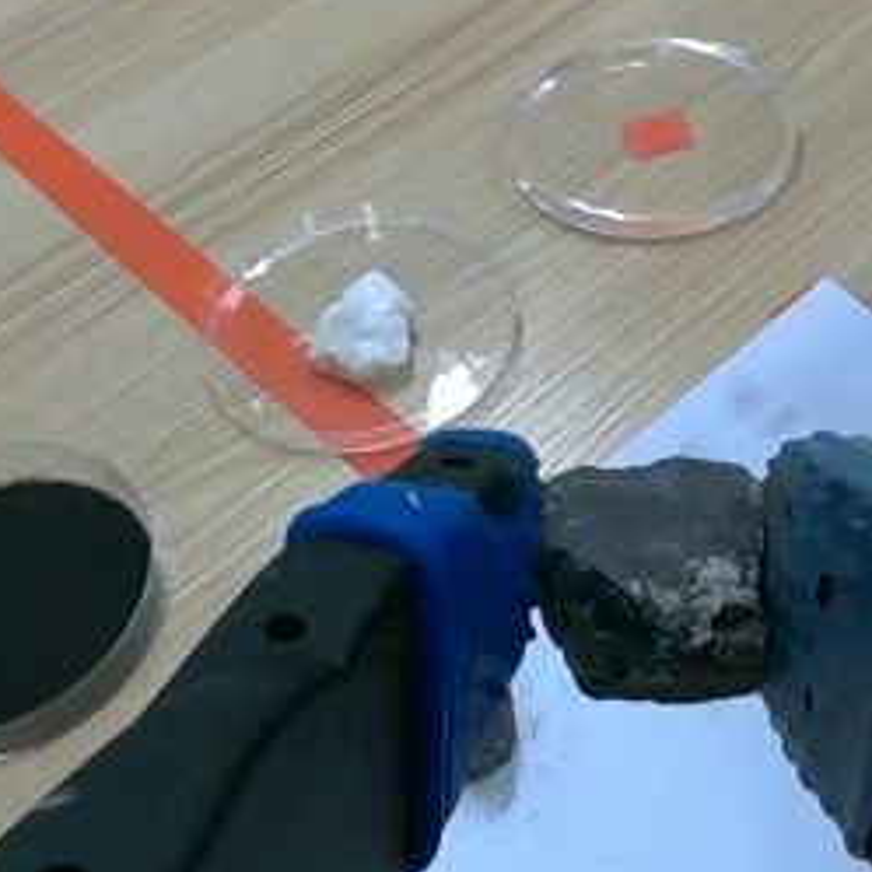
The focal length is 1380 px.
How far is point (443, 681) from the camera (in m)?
0.117
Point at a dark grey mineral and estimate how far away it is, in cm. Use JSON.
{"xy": [649, 583], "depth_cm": 13.5}
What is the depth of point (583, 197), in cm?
42.5
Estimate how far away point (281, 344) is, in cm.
40.0
